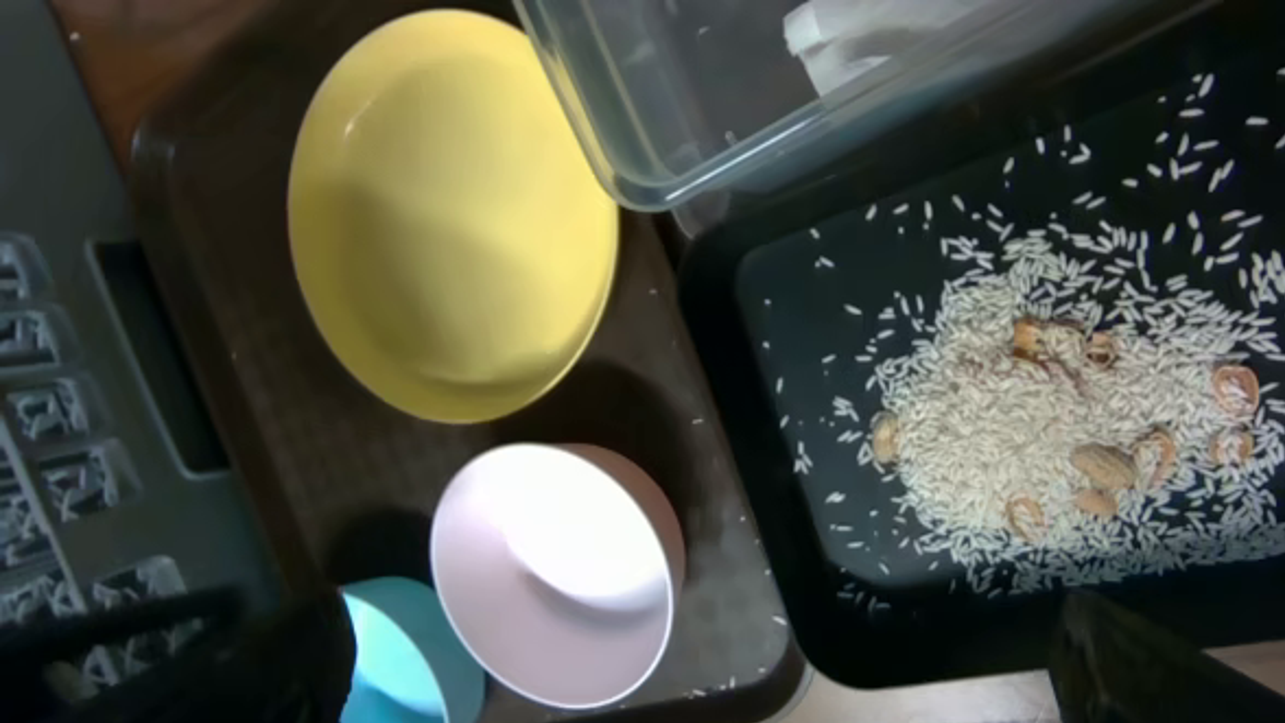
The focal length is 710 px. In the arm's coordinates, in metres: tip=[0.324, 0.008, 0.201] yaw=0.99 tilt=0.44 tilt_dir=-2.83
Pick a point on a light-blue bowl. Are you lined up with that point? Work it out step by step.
Light-blue bowl: at (409, 713)
Where the gripper would land: (873, 402)
Offset right in the image ≈ -0.254 m
Offset up in the image ≈ -0.199 m
Image right, in the arm's axes = (cos(yaw), sin(yaw)) = (cos(0.99), sin(0.99)) = (0.549, 0.836)
Image up, in the arm's axes = (-sin(yaw), cos(yaw)) = (-0.836, 0.549)
Move = offset right × image right + offset up × image up = -0.254 × (0.549, 0.836) + (-0.199) × (-0.836, 0.549) = (0.027, -0.322) m
New position = tip + move = (0.324, 0.008) + (0.027, -0.322) = (0.351, -0.314) m
Distance to move = √(0.027² + (-0.322)²) = 0.323 m
Lined up (within 0.02 m)? 0.323 ≥ 0.02, so no
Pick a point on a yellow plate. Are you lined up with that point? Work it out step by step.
Yellow plate: at (449, 206)
Where the gripper would land: (873, 402)
Offset right in the image ≈ -0.202 m
Offset up in the image ≈ 0.084 m
Image right, in the arm's axes = (cos(yaw), sin(yaw)) = (cos(0.99), sin(0.99)) = (0.549, 0.836)
Image up, in the arm's axes = (-sin(yaw), cos(yaw)) = (-0.836, 0.549)
Move = offset right × image right + offset up × image up = -0.202 × (0.549, 0.836) + 0.084 × (-0.836, 0.549) = (-0.181, -0.123) m
New position = tip + move = (0.324, 0.008) + (-0.181, -0.123) = (0.143, -0.115) m
Distance to move = √((-0.181)² + (-0.123)²) = 0.219 m
Lined up (within 0.02 m)? 0.219 ≥ 0.02, so no
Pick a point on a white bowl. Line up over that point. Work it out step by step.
White bowl: at (556, 525)
Where the gripper would land: (873, 402)
Offset right in the image ≈ -0.149 m
Offset up in the image ≈ -0.070 m
Image right, in the arm's axes = (cos(yaw), sin(yaw)) = (cos(0.99), sin(0.99)) = (0.549, 0.836)
Image up, in the arm's axes = (-sin(yaw), cos(yaw)) = (-0.836, 0.549)
Move = offset right × image right + offset up × image up = -0.149 × (0.549, 0.836) + (-0.070) × (-0.836, 0.549) = (-0.023, -0.163) m
New position = tip + move = (0.324, 0.008) + (-0.023, -0.163) = (0.301, -0.155) m
Distance to move = √((-0.023)² + (-0.163)²) = 0.165 m
Lined up to begin with (within 0.02 m)? 0.165 ≥ 0.02, so no
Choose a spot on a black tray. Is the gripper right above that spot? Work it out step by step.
Black tray: at (897, 630)
Where the gripper would land: (873, 402)
Offset right in the image ≈ 0.014 m
Offset up in the image ≈ -0.097 m
Image right, in the arm's axes = (cos(yaw), sin(yaw)) = (cos(0.99), sin(0.99)) = (0.549, 0.836)
Image up, in the arm's axes = (-sin(yaw), cos(yaw)) = (-0.836, 0.549)
Move = offset right × image right + offset up × image up = 0.014 × (0.549, 0.836) + (-0.097) × (-0.836, 0.549) = (0.089, -0.042) m
New position = tip + move = (0.324, 0.008) + (0.089, -0.042) = (0.413, -0.034) m
Distance to move = √(0.089² + (-0.042)²) = 0.098 m
Lined up (within 0.02 m)? 0.098 ≥ 0.02, so no
